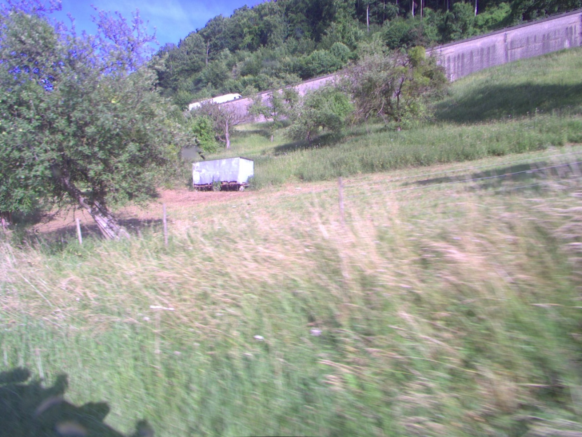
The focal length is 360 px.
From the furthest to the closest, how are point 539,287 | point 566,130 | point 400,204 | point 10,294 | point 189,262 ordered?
1. point 566,130
2. point 400,204
3. point 10,294
4. point 189,262
5. point 539,287

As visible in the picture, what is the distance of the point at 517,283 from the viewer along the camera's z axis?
11.9 ft

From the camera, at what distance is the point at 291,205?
1712 centimetres

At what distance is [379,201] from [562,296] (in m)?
10.1

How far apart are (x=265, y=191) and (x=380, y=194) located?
1201 centimetres

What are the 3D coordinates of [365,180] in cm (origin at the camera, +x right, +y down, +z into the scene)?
(454, -224, 2214)

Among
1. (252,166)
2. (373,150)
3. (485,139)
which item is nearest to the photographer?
(485,139)

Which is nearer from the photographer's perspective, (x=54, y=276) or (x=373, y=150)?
(x=54, y=276)

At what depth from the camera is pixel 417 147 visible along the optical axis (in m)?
25.7

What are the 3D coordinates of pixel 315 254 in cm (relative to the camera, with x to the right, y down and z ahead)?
(34, 50, 517)

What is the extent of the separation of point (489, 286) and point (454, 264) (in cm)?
35

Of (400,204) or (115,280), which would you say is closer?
(115,280)

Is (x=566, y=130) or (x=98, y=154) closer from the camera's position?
(x=98, y=154)

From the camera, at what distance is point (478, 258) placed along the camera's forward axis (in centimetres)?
365

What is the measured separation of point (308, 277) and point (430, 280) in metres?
1.31

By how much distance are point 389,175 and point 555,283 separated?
63.3 ft

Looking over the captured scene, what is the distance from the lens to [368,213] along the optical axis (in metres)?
11.5

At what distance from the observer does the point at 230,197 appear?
996 inches

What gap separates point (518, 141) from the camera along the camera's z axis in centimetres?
2189

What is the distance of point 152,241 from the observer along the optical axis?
784 centimetres

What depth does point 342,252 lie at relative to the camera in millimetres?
4653

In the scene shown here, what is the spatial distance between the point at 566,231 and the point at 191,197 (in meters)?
25.0

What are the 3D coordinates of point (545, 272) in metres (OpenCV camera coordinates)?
(2.48, 0.51, 3.60)
